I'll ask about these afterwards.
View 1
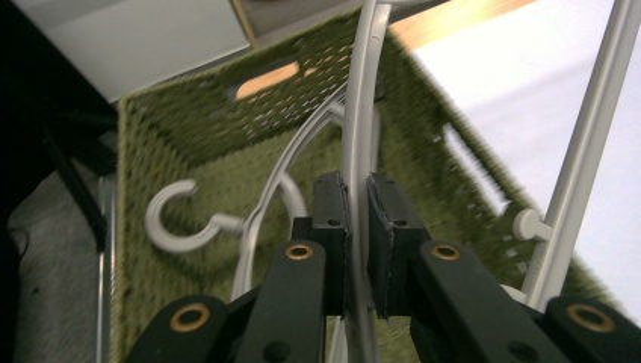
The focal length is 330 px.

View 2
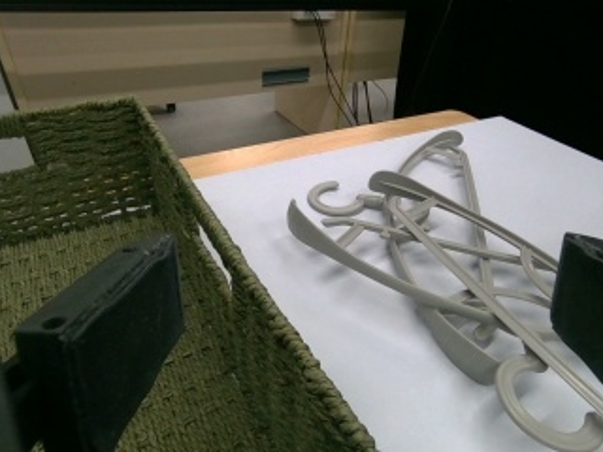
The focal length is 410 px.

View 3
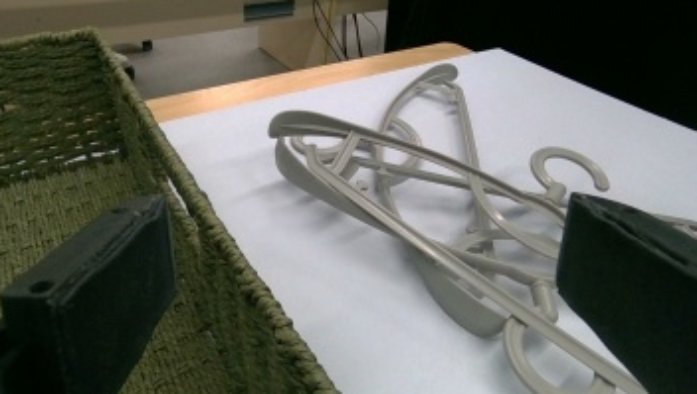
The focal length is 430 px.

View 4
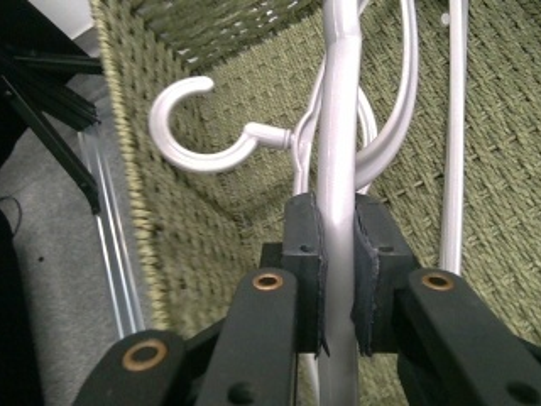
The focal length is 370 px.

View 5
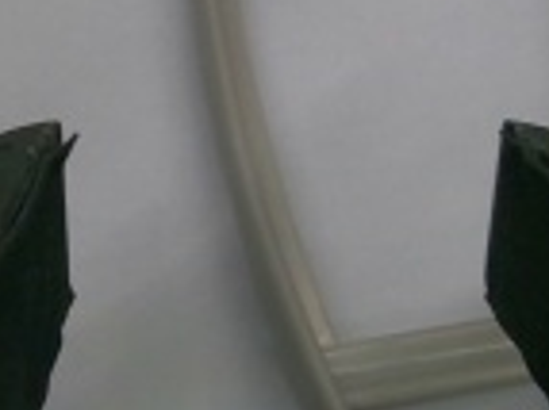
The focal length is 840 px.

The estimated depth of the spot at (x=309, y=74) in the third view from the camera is 61.0 centimeters.
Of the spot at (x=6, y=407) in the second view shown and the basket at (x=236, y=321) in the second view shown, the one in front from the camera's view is the spot at (x=6, y=407) in the second view shown.
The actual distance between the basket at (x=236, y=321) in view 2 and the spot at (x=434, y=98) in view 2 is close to 142.7 centimeters.
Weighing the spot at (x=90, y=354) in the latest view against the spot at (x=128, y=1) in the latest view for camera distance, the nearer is the spot at (x=90, y=354) in the latest view.
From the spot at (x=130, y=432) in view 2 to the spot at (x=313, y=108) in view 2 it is 185.1 centimeters.
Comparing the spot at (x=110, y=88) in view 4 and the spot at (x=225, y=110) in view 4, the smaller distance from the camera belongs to the spot at (x=110, y=88) in view 4.
